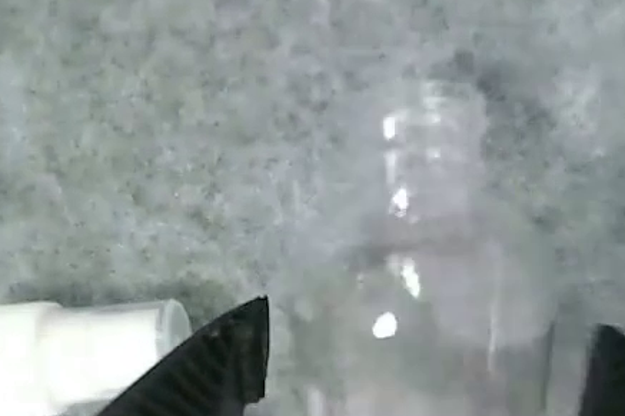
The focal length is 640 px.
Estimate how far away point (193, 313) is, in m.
0.137
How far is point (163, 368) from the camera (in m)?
0.107
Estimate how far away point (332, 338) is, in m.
0.137
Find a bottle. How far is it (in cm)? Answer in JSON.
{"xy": [422, 316], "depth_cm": 12.9}
